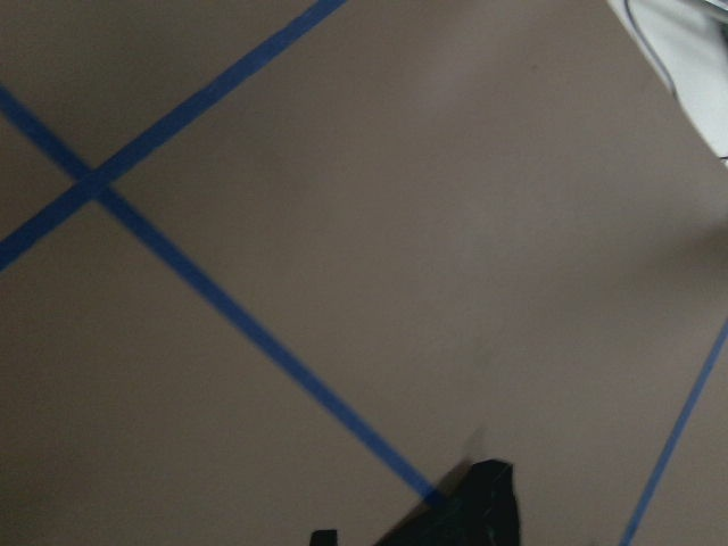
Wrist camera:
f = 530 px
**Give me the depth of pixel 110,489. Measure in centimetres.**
about 25.3 cm

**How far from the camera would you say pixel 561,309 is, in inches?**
about 15.8 in

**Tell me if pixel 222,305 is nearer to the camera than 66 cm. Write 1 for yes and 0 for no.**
1

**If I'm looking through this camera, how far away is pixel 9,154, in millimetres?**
about 248 mm

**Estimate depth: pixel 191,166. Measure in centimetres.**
about 28.6 cm

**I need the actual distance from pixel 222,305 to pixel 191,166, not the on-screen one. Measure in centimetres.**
about 7.7 cm

